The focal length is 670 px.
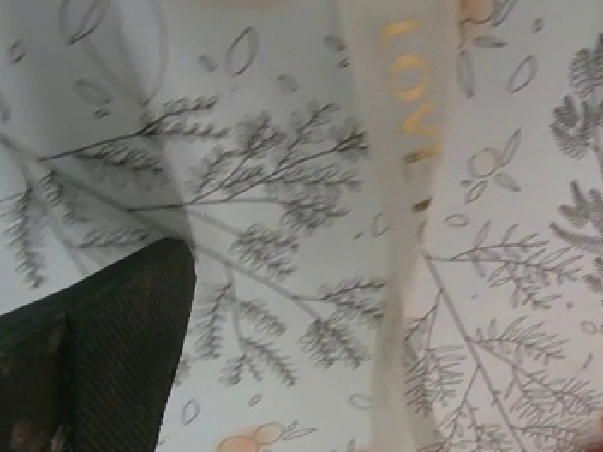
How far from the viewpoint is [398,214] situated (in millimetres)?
164

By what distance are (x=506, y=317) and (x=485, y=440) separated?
6.4cm

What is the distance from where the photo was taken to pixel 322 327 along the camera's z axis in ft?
0.604

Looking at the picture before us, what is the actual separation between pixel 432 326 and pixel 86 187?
0.103 metres

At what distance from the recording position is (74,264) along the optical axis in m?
0.154

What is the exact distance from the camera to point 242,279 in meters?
0.167

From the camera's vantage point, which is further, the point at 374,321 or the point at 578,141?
the point at 374,321

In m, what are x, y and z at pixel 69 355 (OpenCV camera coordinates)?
(-0.033, 0.018, 0.104)

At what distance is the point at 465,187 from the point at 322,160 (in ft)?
0.126

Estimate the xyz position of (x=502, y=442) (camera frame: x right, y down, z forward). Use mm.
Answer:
(73, 78, 242)

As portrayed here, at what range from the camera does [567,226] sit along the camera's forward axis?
0.180 metres

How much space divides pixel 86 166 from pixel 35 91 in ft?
0.060

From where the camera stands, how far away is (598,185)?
17.3 cm

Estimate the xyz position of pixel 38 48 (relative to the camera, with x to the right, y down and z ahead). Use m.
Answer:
(-0.046, -0.032, 0.123)

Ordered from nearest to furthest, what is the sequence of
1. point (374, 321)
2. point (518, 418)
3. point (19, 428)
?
point (19, 428), point (374, 321), point (518, 418)

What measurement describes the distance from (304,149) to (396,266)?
46 mm

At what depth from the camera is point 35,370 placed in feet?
0.311

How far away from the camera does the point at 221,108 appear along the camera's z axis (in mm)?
137

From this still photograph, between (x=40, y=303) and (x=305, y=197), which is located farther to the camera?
(x=305, y=197)

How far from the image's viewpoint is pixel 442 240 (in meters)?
0.173

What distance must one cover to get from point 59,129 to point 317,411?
0.116 m

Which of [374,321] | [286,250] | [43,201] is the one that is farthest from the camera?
[374,321]
